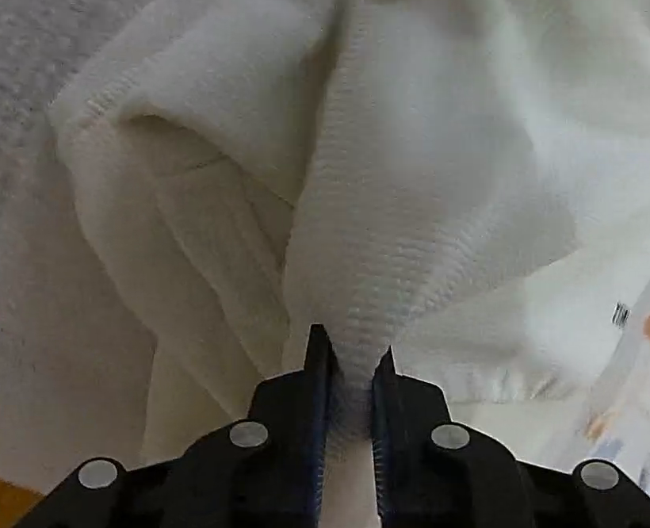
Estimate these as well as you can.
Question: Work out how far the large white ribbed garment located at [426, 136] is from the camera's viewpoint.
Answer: About 15.4 centimeters.

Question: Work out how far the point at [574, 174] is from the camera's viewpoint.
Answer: About 19.3 centimeters.

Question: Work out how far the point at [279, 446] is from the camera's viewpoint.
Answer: About 8.5 centimeters.

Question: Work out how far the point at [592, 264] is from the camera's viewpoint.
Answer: About 23.1 centimeters.

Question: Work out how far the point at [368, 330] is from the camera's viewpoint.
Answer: About 12.3 centimeters.

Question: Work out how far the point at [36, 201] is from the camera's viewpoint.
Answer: About 17.8 centimeters.

